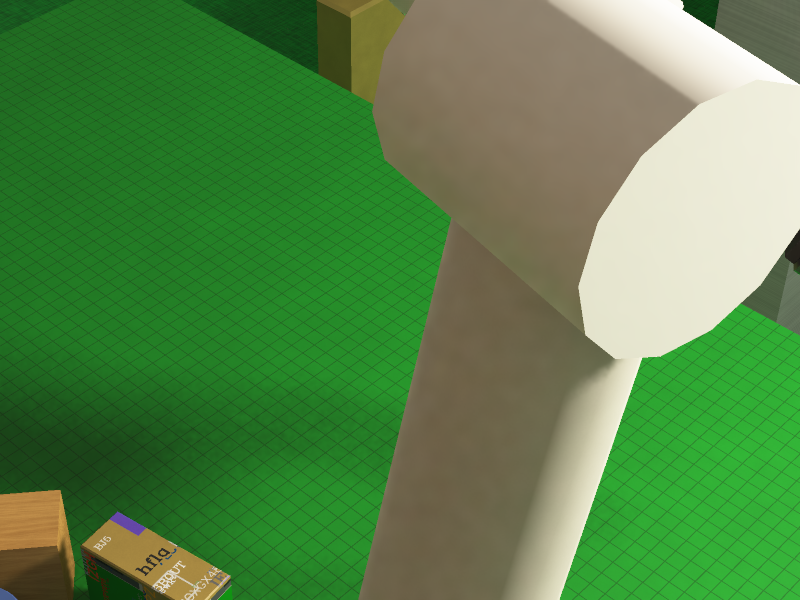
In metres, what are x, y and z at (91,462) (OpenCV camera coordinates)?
(-0.191, 0.101, 0.972)

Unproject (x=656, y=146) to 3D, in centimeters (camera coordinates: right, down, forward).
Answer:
(7.1, -4.2, 43.2)

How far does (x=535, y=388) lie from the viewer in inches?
20.11

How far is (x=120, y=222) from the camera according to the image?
3.781ft

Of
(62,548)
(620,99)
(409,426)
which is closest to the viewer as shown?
(620,99)

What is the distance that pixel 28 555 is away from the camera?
842 mm

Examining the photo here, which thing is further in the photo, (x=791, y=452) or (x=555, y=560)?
(x=791, y=452)

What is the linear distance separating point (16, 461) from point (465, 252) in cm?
54.5

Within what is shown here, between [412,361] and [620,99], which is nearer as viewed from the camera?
[620,99]

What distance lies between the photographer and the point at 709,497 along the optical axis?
3.137ft

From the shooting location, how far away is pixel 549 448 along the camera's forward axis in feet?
1.724

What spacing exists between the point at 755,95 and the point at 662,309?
7.3 centimetres

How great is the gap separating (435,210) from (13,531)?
1.447 feet

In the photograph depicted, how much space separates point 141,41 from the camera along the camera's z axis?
1340 millimetres

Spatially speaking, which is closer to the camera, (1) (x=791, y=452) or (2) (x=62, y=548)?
(2) (x=62, y=548)

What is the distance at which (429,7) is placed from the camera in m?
0.492

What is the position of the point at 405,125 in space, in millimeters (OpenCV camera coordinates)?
(2, -55, 500)

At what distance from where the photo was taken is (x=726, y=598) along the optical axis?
89.8 cm

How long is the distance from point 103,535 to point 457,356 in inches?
14.97

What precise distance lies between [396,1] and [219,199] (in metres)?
0.434

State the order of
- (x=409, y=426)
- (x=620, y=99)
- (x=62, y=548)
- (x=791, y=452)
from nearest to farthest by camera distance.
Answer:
(x=620, y=99), (x=409, y=426), (x=62, y=548), (x=791, y=452)

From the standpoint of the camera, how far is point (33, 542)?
0.841 meters

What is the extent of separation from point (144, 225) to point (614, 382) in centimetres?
68.6
